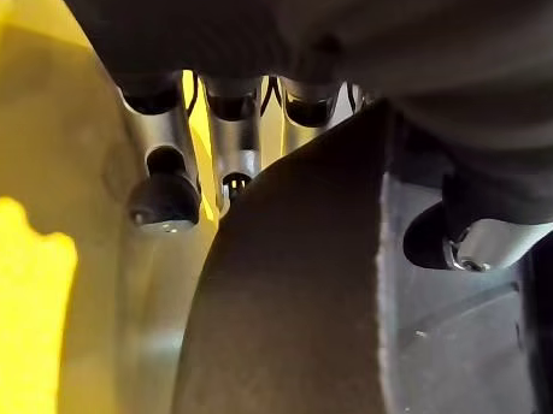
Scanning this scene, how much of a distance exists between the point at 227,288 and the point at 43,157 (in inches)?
2.51

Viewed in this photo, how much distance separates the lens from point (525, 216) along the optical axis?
70 millimetres

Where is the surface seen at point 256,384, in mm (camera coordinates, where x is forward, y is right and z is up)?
(67, -4, -34)

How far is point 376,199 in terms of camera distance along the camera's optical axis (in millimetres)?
65

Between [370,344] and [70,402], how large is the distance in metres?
0.085

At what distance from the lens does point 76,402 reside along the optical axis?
9.9 centimetres

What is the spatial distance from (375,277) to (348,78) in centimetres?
3.6

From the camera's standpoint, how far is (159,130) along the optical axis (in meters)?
0.111

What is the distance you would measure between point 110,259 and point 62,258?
15 mm

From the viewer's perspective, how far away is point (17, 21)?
0.349 feet

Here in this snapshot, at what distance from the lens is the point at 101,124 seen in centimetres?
12.3

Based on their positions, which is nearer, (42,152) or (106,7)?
(106,7)

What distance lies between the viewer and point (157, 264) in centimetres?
13.5

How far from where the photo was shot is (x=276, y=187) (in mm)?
88

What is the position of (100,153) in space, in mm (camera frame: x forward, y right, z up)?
(120, -53, 16)

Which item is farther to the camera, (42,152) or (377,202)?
(42,152)

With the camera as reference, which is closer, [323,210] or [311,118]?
[323,210]
